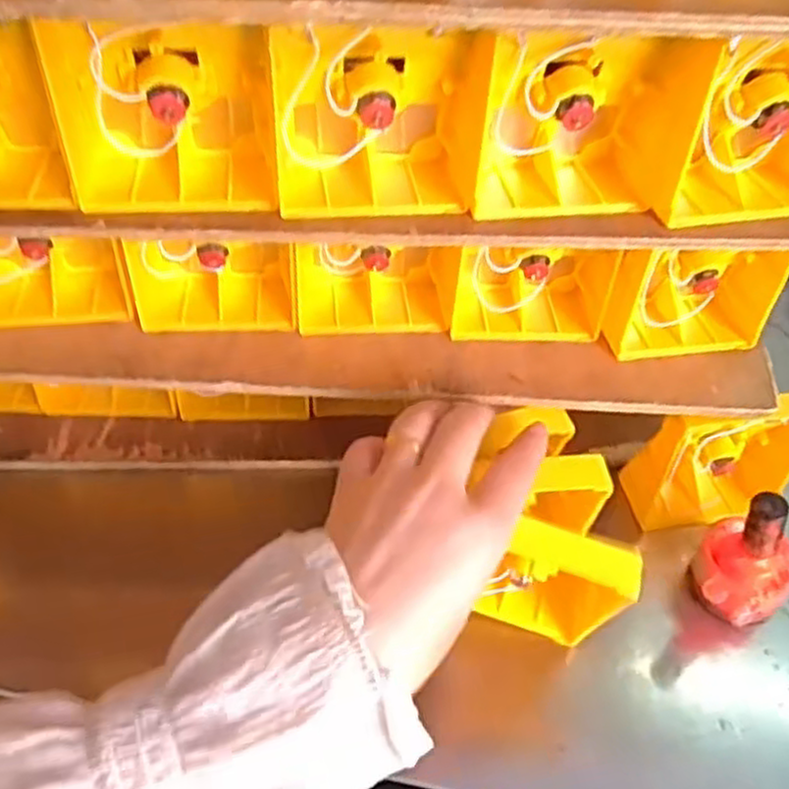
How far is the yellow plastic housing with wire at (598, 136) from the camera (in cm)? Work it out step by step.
Edges: (478, 120), (699, 120)
True size ≈ 9.5 cm
Size in the image = 699 - 478 = 221 px
Focal length ≈ 750 px
Distance = focal length × true size / size in the image = 750 × 9.5 / 221 = 32.2 cm
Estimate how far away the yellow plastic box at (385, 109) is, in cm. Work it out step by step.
Edges: (273, 121), (473, 121)
True size ≈ 8.5 cm
Size in the image = 473 - 273 = 200 px
Distance = focal length × true size / size in the image = 750 × 8.5 / 200 = 31.9 cm
